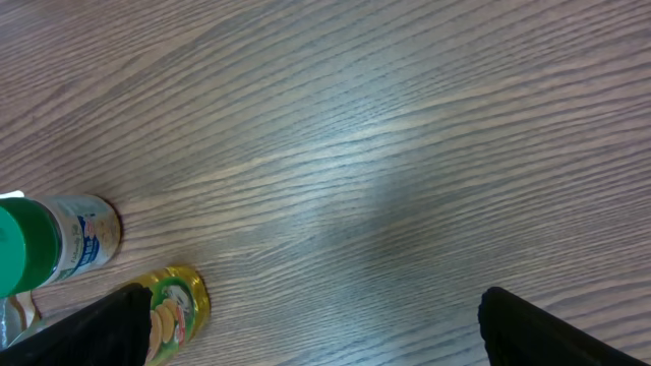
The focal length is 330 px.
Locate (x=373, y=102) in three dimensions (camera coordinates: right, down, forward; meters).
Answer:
(0.040, -0.062, 0.258)

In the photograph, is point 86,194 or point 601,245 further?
point 86,194

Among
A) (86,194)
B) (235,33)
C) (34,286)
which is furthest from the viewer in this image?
(86,194)

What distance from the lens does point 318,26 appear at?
0.263m

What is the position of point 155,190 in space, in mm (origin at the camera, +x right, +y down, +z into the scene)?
(-145, 8, 285)

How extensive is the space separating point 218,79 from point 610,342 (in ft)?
1.181

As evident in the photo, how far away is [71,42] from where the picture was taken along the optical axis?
0.964 ft

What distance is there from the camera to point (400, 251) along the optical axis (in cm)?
25.7

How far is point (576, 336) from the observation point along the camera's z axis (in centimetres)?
6.5

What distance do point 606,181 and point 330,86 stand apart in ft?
0.705

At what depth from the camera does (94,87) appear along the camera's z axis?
0.956 ft

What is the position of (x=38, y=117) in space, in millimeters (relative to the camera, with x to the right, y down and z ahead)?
(-261, -59, 300)

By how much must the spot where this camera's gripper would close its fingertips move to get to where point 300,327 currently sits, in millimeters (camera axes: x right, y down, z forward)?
(-18, 85, 174)

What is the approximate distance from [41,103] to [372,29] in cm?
30.3

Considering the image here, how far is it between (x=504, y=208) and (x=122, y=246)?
318 mm

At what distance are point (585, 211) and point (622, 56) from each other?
114mm

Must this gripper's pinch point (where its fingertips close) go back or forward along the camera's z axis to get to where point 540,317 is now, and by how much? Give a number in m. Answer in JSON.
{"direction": "back", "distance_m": 0.022}

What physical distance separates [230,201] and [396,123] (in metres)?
0.149

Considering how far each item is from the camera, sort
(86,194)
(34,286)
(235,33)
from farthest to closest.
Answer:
(86,194) > (235,33) > (34,286)

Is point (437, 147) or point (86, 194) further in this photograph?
point (86, 194)

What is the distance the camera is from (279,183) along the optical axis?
269mm

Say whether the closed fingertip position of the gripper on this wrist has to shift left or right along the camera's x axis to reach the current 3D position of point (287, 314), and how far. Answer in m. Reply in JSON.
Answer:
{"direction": "left", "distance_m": 0.029}

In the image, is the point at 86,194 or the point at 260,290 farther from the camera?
the point at 86,194

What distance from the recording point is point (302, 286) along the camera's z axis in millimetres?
268

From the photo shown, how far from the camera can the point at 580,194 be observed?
239mm

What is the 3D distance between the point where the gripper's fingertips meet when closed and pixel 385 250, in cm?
17.2

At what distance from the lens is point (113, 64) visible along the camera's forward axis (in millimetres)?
288
